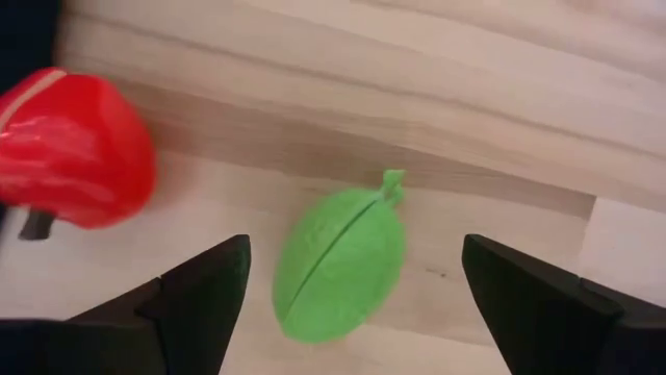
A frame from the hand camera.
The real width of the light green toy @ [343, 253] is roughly 5 cm.
